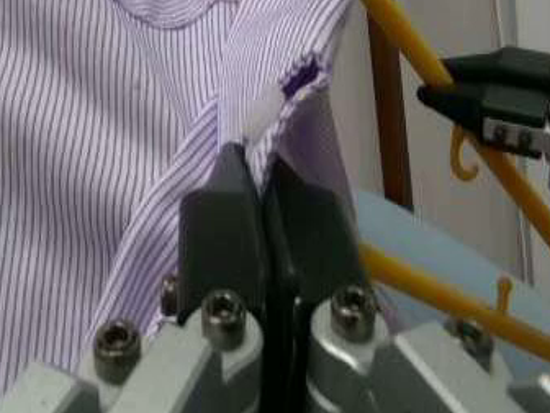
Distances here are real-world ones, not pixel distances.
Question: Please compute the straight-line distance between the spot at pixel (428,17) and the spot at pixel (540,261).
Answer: My estimate is 0.48 meters.

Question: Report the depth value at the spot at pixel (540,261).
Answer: That's 1.27 meters.

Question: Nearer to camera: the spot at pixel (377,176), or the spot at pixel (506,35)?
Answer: I'd say the spot at pixel (377,176).

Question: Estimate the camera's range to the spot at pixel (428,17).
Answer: 1.16 meters.

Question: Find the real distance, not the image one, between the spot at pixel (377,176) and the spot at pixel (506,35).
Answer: About 0.47 meters.

